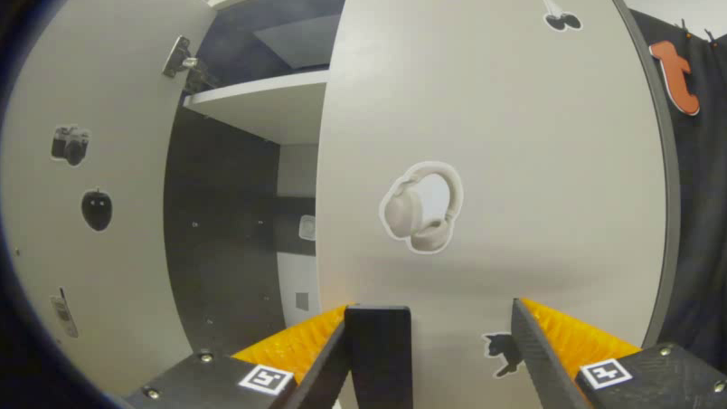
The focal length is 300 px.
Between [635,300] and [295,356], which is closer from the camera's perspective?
[295,356]

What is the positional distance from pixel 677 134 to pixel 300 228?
3.000ft

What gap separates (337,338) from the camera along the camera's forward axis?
0.401 feet

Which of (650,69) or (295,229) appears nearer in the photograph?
(650,69)

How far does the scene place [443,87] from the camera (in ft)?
0.54

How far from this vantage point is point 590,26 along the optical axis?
14.2 centimetres

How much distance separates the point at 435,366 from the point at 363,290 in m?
0.08

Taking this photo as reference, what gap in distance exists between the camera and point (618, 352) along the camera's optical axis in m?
0.06

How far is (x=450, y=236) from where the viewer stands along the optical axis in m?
0.16

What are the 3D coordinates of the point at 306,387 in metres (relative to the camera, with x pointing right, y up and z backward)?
(-0.024, -0.071, -0.081)

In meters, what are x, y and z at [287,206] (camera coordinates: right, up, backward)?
(-0.146, -0.006, -0.539)

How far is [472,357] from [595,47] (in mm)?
286

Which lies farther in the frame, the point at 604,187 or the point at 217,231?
the point at 217,231

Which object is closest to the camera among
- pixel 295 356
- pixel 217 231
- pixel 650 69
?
pixel 295 356

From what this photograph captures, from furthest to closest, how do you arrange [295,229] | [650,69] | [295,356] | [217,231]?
[295,229]
[217,231]
[650,69]
[295,356]

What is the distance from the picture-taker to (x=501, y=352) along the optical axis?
6.13 inches

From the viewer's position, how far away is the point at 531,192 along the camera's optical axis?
0.15m

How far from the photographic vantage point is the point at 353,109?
0.582 feet

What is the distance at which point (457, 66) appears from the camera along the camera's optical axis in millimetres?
164

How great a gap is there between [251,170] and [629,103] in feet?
1.70

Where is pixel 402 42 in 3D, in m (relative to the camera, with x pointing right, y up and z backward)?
(0.021, 0.127, -0.172)

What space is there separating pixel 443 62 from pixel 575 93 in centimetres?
9.9

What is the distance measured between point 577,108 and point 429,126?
10.8 centimetres
